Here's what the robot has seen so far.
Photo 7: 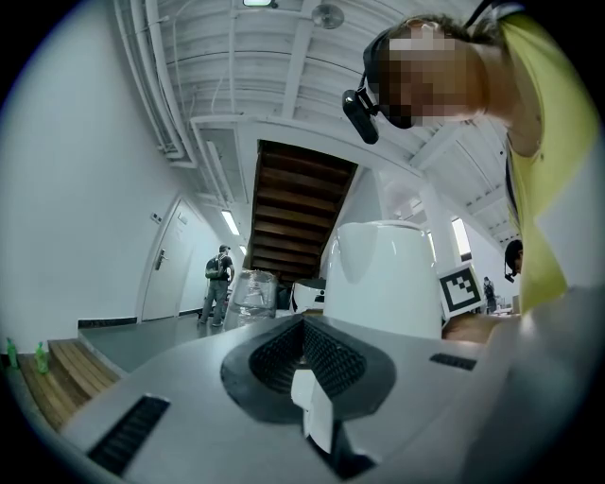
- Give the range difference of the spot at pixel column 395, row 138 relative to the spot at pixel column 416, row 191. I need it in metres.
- Roughly -0.40 meters.
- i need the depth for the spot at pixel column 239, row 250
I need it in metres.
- Roughly 4.05 meters.
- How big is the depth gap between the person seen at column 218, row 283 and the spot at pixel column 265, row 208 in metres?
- Roughly 0.34 meters.
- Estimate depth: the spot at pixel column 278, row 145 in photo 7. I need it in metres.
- Roughly 1.67 meters.
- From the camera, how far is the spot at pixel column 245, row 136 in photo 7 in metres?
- Roughly 1.36 meters.
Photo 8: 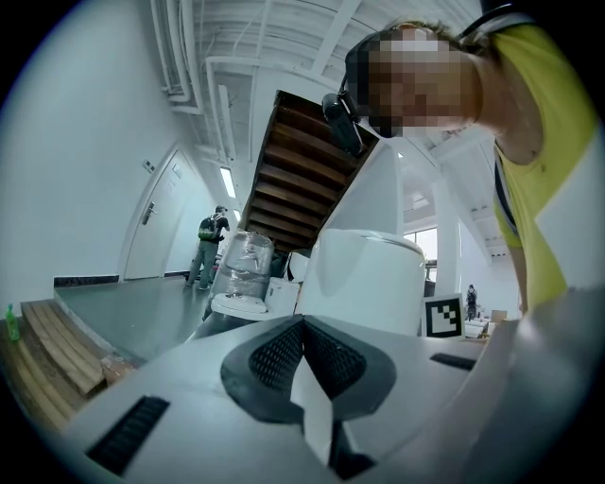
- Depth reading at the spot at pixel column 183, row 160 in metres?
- Roughly 1.86 meters.
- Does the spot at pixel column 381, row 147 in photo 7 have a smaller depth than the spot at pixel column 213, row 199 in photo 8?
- Yep.
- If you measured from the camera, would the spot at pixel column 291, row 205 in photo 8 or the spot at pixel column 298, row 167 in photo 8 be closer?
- The spot at pixel column 298, row 167 in photo 8.
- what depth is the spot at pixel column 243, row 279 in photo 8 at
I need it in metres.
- Roughly 1.42 meters.
